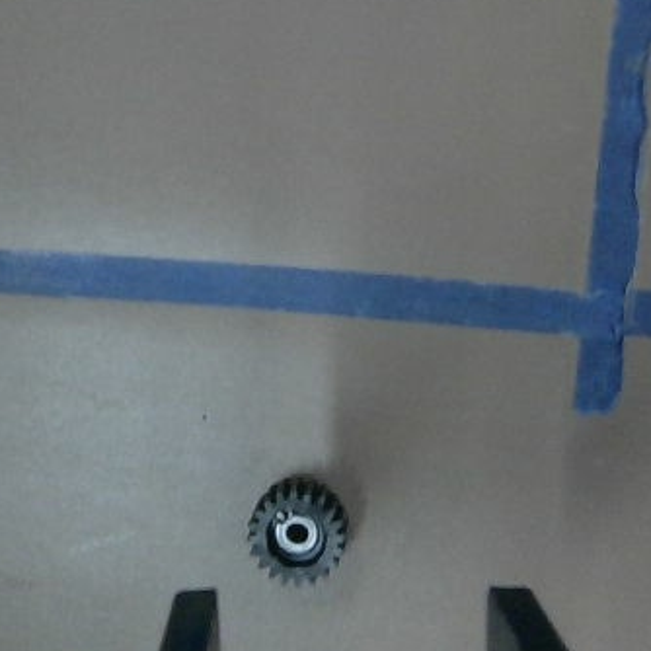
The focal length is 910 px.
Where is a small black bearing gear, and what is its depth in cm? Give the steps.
Pixel: (301, 527)
Edge pixels: (298, 478), (298, 581)
Span in the image = 581 - 478 = 103 px
Real span ≈ 2.5 cm
Distance from the camera = focal length × real span / span in the image = 910 × 2.5 / 103 = 22.1 cm
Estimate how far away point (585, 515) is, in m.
0.205
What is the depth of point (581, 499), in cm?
20.5
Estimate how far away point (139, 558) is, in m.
0.218
